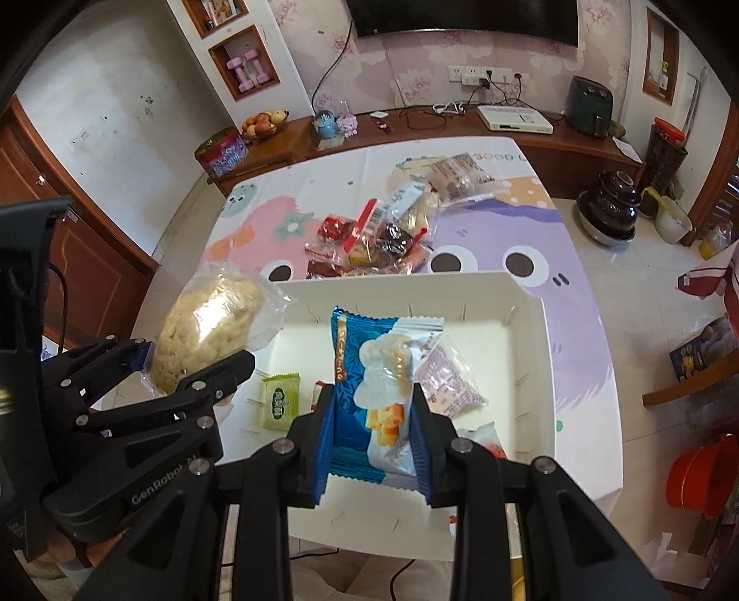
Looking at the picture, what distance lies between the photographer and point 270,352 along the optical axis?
0.348m

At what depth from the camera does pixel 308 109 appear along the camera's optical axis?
3.762 ft

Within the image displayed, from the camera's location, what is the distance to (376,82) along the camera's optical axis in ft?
3.528

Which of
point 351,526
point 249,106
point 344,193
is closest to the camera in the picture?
point 351,526

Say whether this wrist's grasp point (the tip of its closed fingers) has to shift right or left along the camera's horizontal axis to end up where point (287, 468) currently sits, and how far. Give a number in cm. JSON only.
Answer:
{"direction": "left", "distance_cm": 2.5}

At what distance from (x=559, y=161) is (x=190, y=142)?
284.2 centimetres

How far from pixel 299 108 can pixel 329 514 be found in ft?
5.260

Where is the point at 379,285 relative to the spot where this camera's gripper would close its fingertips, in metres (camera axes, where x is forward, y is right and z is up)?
(0.149, 0.008, 0.069)

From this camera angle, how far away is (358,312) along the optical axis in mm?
321

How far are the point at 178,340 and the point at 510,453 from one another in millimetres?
297

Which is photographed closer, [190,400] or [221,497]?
[221,497]

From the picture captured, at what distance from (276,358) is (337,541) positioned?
0.231 metres

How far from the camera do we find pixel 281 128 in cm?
112.5

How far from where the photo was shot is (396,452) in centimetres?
9.9

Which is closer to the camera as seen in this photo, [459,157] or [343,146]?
[459,157]

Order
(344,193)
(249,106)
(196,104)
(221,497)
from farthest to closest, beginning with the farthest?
(196,104) > (249,106) > (344,193) > (221,497)

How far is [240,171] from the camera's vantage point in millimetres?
1071

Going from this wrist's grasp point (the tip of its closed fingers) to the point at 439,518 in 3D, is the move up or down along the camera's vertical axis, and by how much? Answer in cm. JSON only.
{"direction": "down", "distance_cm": 16.3}

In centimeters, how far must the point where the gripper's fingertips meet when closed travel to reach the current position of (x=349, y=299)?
18.5

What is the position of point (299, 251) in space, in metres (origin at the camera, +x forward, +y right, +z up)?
(0.427, -0.112, 0.105)

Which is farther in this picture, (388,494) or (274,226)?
(274,226)

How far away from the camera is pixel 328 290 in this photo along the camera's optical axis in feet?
0.968

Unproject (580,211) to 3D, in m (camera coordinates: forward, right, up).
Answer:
(1.004, 1.006, 0.511)

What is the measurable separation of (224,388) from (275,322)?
0.152 feet

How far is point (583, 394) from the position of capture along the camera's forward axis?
240 millimetres

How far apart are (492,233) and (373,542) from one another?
0.397m

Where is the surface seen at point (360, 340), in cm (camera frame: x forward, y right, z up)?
(11.0, -0.4, -0.9)
